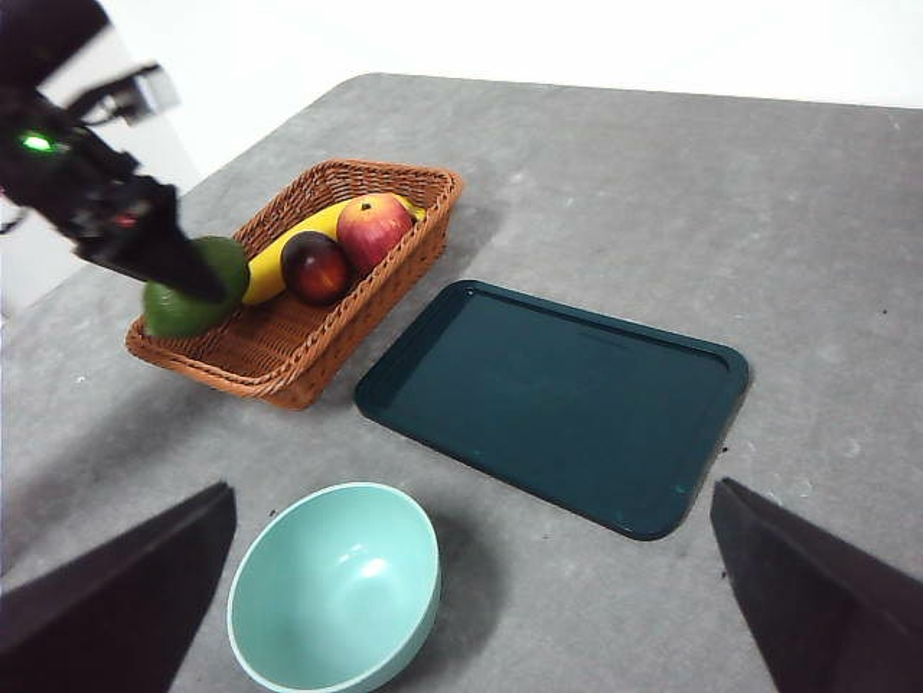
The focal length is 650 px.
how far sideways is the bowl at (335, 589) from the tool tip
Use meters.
0.08 to the left
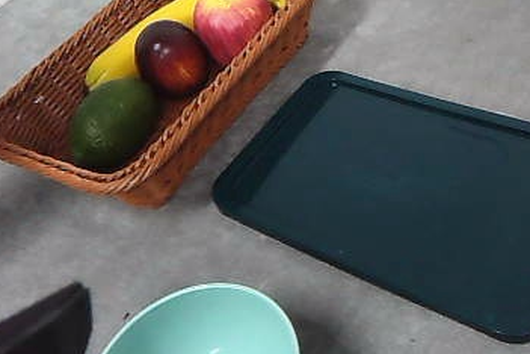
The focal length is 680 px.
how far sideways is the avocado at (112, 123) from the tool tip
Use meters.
0.18 to the left
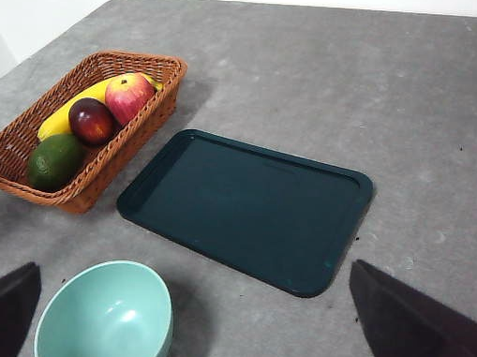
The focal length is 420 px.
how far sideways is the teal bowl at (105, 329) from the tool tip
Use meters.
0.08 to the left
